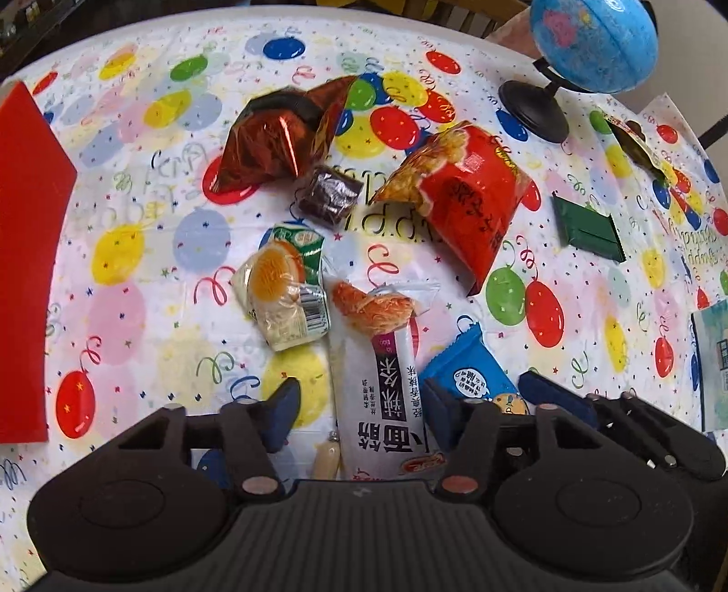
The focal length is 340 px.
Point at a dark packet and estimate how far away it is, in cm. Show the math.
Position in the image: (330, 198)
Edges: (306, 186), (353, 207)
Span in pixels = √((353 - 306)² + (207 - 186)²) = 51 px
True span ≈ 3.1 cm
Distance = focal length · true span / span in pixels = 340 · 3.1 / 51 = 20.7 cm
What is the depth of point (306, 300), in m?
0.160
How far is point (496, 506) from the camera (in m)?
0.051
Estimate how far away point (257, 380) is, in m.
0.173
